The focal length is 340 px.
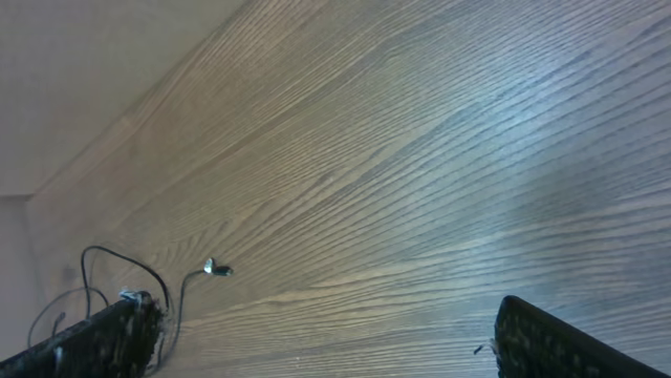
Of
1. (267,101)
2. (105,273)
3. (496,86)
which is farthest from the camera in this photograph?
(105,273)

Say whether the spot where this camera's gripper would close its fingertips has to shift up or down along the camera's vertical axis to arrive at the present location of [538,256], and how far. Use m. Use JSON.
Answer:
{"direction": "down", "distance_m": 0.026}

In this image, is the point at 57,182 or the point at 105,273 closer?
the point at 105,273

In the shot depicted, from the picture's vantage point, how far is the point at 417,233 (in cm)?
35.1

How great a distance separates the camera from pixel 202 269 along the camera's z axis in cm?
51.6

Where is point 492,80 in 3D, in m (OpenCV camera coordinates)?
(0.146, -0.098, 0.310)

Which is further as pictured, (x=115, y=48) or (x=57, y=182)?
(x=57, y=182)

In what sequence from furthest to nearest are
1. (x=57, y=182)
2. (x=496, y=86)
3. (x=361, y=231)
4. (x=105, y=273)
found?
(x=57, y=182)
(x=105, y=273)
(x=361, y=231)
(x=496, y=86)

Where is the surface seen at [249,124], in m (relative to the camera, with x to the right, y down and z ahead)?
(-0.112, -0.084, 0.457)

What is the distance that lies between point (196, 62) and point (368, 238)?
36.4cm

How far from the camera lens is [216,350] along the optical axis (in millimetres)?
512

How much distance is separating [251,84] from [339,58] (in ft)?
0.438

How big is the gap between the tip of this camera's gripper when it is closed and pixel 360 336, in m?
0.327

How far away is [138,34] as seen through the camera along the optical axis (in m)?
0.444

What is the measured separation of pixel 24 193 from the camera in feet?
2.584

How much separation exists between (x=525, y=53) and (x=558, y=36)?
2.6 cm

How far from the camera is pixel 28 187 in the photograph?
766 mm

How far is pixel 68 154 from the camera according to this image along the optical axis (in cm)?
68.2

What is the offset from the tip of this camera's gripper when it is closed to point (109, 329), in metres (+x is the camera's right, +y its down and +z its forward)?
(-0.050, -0.003, -0.019)

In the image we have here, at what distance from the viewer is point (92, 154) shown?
66.2 centimetres

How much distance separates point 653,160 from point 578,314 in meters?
0.137

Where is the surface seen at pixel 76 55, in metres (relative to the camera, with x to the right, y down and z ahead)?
(-0.336, -0.173, 0.442)

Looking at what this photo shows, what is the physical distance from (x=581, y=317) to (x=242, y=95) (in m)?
0.443

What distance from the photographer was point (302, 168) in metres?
0.418

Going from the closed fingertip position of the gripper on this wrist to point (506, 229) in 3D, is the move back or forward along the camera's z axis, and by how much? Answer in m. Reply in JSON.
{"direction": "forward", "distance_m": 0.215}

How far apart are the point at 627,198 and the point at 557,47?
0.135 m

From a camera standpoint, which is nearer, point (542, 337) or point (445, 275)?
point (542, 337)
